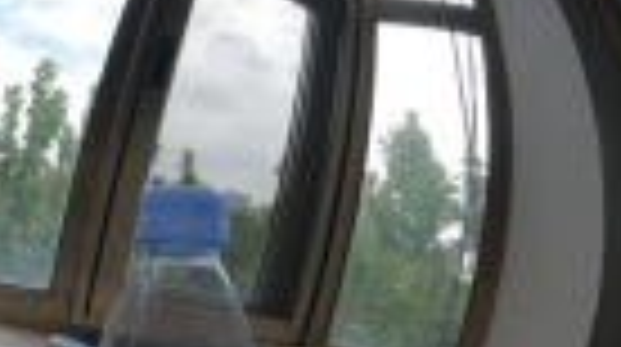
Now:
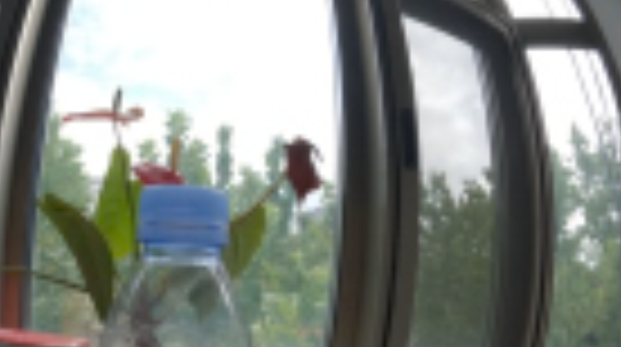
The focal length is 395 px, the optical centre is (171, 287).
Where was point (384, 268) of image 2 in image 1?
[108, 178]
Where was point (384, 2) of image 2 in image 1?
out of view
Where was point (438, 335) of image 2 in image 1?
hidden
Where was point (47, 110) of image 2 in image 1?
out of view
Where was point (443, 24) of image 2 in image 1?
out of view
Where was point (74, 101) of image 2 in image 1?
out of view
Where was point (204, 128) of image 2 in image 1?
out of view
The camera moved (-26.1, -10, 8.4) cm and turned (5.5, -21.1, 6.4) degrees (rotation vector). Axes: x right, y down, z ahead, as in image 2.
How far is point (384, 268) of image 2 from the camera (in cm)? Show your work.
Same point in image 1: (108, 178)
Lens distortion: too large to triangulate
Depth by eye ≈ 65.0 cm
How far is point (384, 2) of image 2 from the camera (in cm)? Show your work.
Same point in image 1: out of view, so can't triangulate
Depth by eye ≈ 58.9 cm
